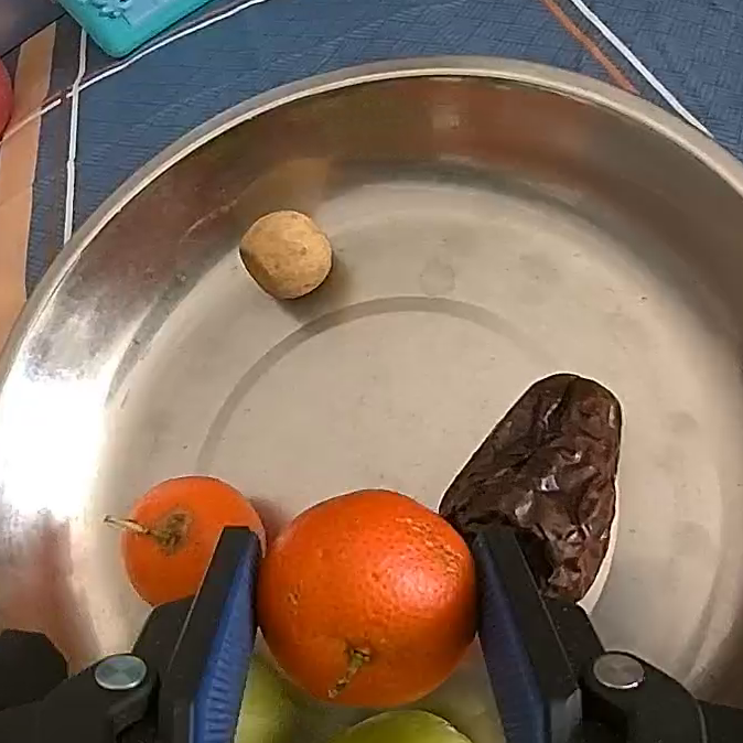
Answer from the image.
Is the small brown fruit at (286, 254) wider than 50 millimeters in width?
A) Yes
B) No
B

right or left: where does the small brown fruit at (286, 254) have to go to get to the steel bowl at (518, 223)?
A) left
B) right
B

